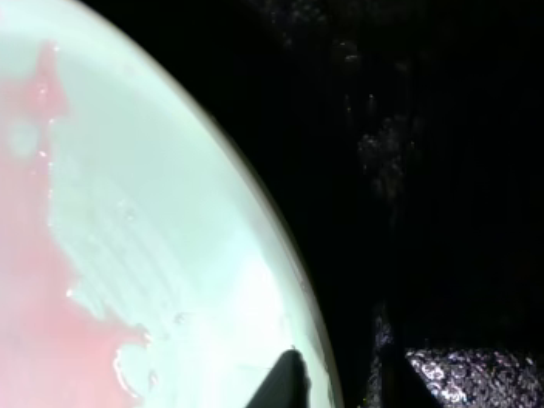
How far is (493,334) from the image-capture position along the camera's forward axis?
9.3 centimetres

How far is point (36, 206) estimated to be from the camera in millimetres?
119

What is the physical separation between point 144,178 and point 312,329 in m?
0.05

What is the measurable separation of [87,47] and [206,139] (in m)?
0.03

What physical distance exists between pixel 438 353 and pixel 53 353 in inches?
3.59

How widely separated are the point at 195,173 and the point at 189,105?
0.52 inches

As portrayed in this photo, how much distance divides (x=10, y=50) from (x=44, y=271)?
50 mm

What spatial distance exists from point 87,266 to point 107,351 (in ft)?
0.07

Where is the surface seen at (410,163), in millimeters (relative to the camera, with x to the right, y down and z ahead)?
(26, -8, 91)

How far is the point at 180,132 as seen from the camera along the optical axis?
0.10 metres

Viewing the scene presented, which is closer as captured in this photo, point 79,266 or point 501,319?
point 501,319

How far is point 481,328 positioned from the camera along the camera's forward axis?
9.3 centimetres

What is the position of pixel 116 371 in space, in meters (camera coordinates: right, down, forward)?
(-0.036, 0.039, 0.122)

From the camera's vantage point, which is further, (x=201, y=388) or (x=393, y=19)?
(x=201, y=388)

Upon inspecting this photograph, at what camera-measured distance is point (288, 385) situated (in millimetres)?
77

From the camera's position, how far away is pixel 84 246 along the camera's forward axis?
0.384 feet

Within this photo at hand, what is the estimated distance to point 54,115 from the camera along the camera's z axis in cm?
11.4

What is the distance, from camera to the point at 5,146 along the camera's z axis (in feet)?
0.39

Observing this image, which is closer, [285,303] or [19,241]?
[285,303]

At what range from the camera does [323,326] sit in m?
0.10

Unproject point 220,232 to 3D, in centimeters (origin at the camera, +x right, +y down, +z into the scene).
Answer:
(-1.0, 0.6, 10.4)
